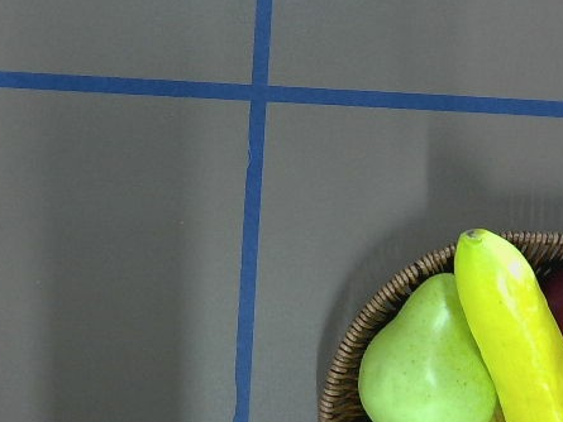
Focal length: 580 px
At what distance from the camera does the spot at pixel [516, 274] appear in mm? 282 millimeters
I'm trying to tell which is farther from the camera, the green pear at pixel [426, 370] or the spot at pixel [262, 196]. the spot at pixel [262, 196]
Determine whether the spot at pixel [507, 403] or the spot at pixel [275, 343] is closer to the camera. the spot at pixel [507, 403]
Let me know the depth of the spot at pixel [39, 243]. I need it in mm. 367 millimeters
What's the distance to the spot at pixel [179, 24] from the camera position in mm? 359 millimeters
